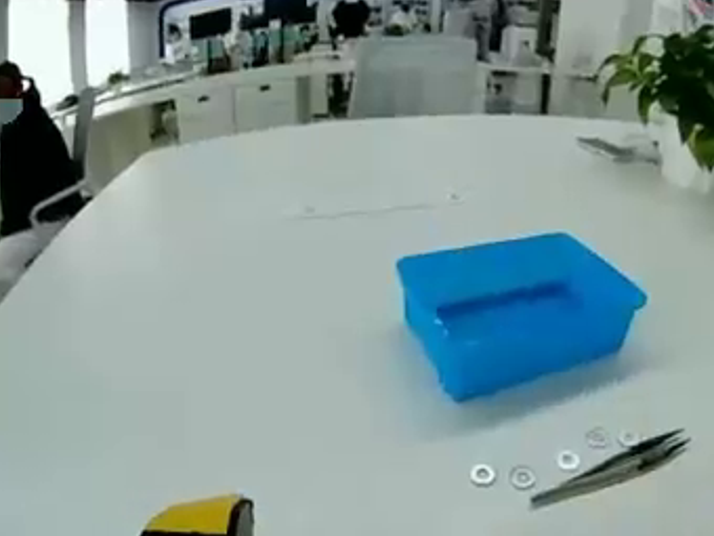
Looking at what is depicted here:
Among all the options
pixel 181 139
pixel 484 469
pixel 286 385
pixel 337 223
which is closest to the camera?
pixel 484 469

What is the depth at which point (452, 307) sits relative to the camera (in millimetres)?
378

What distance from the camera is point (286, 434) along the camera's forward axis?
11.43 inches

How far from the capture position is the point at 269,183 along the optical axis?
713mm

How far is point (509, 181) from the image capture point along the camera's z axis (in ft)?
2.137

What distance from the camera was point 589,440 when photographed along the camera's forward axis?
0.808 ft

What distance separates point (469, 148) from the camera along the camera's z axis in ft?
2.656

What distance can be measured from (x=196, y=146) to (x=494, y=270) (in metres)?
0.890

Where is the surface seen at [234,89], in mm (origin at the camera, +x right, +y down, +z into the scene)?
(-794, -1039, 2451)

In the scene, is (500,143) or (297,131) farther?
(297,131)

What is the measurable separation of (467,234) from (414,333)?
0.626 ft

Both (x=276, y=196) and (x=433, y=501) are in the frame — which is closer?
(x=433, y=501)

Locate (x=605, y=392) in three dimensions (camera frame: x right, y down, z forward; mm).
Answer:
(179, 92, 279)

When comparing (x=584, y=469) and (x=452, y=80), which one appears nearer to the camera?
(x=584, y=469)

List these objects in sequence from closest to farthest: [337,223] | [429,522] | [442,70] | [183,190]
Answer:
[429,522]
[337,223]
[183,190]
[442,70]

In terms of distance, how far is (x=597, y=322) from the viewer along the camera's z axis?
285mm

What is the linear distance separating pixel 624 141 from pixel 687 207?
1.246ft

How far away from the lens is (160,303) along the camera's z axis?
1.469 feet

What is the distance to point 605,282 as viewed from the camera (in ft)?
1.096

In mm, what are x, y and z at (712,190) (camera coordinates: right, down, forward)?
(633, -157, 609)

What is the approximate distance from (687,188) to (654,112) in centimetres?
16.7

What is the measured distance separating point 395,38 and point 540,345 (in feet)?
5.375

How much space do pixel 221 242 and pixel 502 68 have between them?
2719 millimetres
